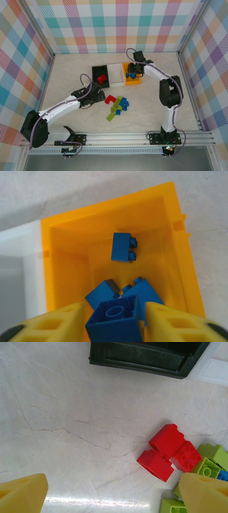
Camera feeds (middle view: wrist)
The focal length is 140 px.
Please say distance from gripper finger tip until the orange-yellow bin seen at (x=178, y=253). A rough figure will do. The fingertips are 6 cm from the orange-yellow bin seen at (x=178, y=253).
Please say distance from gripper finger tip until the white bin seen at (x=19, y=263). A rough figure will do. The fingertips are 20 cm from the white bin seen at (x=19, y=263).
